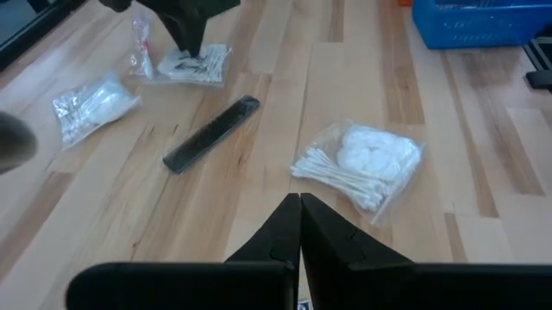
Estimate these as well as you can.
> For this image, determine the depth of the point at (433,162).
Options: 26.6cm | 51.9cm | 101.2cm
26.6cm
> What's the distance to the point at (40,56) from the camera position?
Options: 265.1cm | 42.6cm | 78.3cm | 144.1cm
42.6cm
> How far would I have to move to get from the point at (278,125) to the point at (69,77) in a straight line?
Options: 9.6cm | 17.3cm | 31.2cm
31.2cm
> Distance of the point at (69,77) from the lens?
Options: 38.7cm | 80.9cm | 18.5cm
38.7cm
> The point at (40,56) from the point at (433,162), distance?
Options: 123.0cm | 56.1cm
56.1cm
